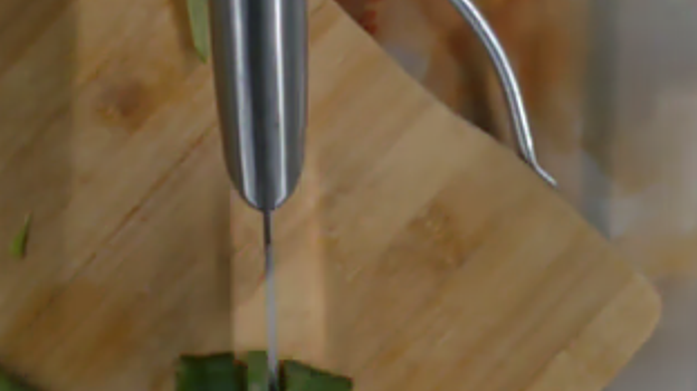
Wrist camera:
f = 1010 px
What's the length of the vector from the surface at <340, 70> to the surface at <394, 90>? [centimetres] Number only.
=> 1.8
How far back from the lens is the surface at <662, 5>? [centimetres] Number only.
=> 32.8
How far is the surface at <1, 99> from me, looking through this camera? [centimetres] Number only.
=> 30.2
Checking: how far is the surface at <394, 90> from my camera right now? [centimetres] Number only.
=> 31.1
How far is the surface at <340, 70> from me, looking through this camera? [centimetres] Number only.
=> 30.8
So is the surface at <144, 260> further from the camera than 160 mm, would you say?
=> Yes
